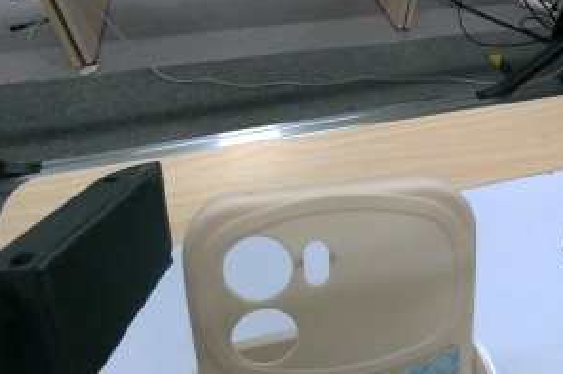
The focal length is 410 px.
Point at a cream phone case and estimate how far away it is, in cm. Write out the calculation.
Pixel: (333, 289)
Edges: (185, 276), (474, 276)
Apparent size = 474 - 185 = 289 px
Actual size ~ 8.3 cm
Distance = focal length * actual size / apparent size = 410 * 8.3 / 289 = 11.8 cm
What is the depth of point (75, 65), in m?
1.424
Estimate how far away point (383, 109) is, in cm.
134.9
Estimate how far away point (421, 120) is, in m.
0.389
